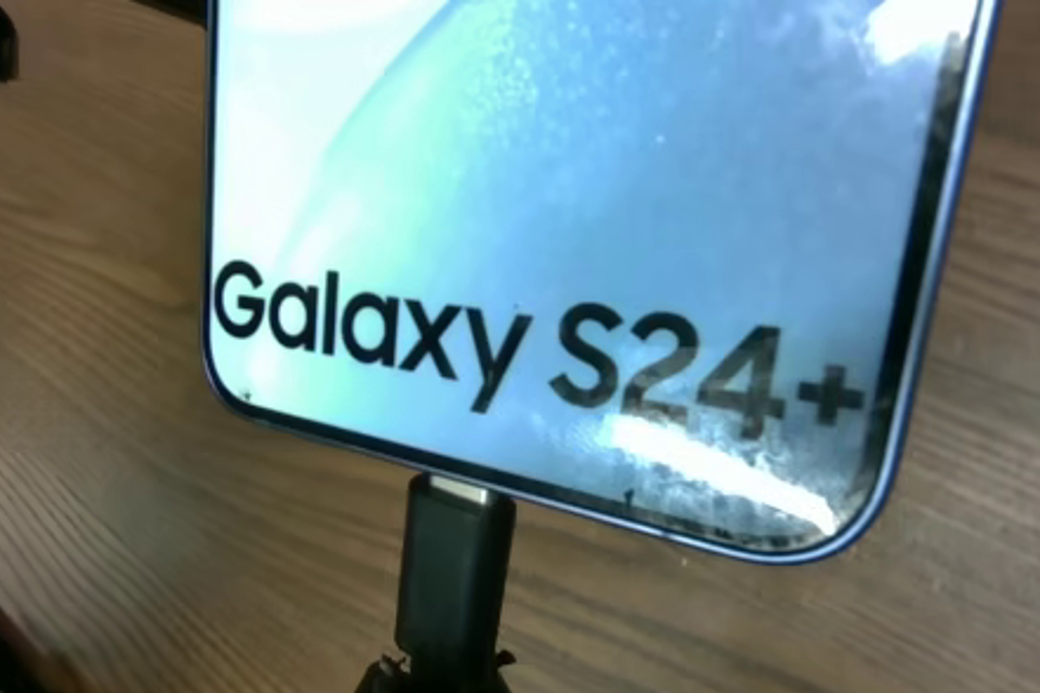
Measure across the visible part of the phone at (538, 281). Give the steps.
Actual size ≈ 6.9 cm
Edges: (206, 281), (935, 281)
Size in the image = 935 - 206 = 729 px
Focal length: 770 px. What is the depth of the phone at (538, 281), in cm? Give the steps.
Distance from the camera = focal length · actual size / size in the image = 770 · 6.9 / 729 = 7.3 cm
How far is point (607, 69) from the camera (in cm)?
6.4
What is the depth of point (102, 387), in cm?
40.0
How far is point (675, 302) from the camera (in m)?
0.07
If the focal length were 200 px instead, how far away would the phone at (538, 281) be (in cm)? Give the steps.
Distance from the camera = focal length · actual size / size in the image = 200 · 6.9 / 729 = 1.9 cm
